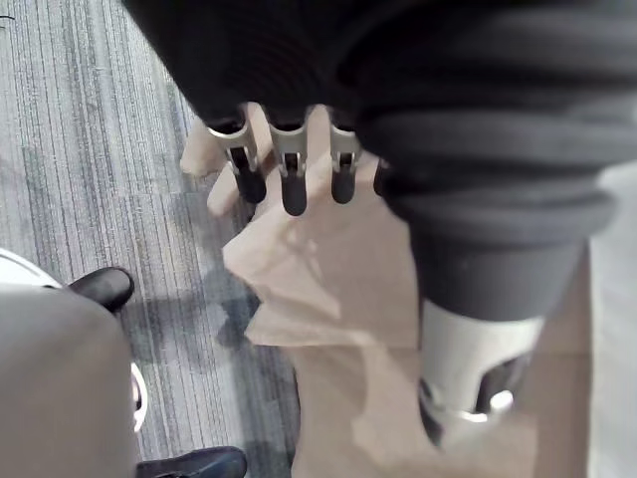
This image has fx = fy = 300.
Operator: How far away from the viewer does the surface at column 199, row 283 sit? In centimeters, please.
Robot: 58.0
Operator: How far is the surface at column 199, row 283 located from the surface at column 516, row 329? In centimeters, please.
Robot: 59.2
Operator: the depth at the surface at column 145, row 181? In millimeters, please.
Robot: 558
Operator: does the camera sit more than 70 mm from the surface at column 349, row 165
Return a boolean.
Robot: True
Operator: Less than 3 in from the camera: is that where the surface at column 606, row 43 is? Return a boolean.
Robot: True
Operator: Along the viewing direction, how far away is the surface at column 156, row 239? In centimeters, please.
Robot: 55.6
